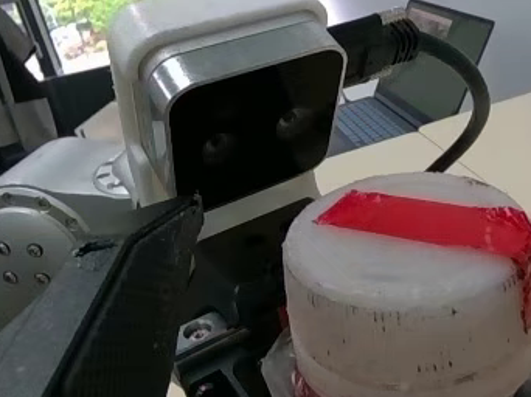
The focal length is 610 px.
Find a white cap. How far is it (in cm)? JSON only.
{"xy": [410, 340], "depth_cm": 7.8}
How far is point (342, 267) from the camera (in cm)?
8.6
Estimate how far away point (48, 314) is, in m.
0.067
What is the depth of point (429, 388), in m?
0.081
